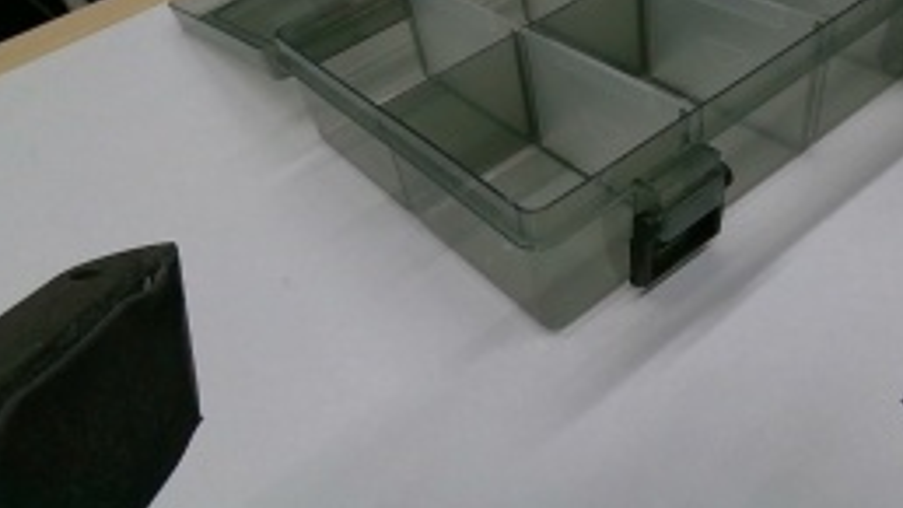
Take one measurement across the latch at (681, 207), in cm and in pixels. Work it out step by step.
Real size ≈ 2.9 cm
Endpoints: (630, 244), (730, 173)
Size in pixels = sqrt((730 - 630)^2 + (244 - 173)^2) = 123 px
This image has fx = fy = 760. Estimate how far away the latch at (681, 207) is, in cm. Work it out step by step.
Distance from the camera = focal length * real size / size in pixels = 760 * 2.9 / 123 = 17.9 cm
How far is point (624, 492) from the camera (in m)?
0.157
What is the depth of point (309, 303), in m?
0.210
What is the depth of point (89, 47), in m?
0.352
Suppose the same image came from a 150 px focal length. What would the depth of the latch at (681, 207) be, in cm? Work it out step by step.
Distance from the camera = focal length * real size / size in pixels = 150 * 2.9 / 123 = 3.5 cm
